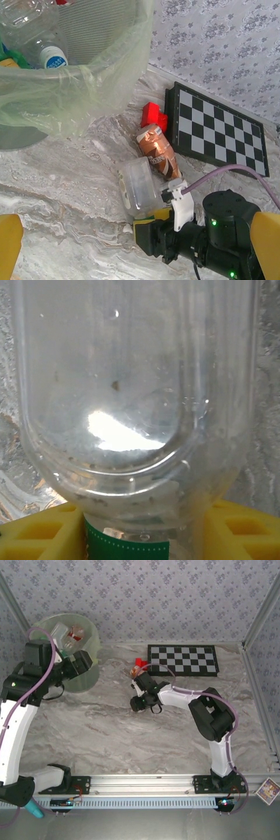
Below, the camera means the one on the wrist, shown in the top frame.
lateral/vertical alignment correction for the blue-capped bottle located at x=50, y=55
Answer in inches. Use signs: + is left and down. +3.9, -1.8
If you want to line up with the brown-orange bottle located at x=160, y=155, is it a left or a right move? right
Give me the range from the camera to the blue-capped bottle located at x=50, y=55. Answer in inches. 10.6
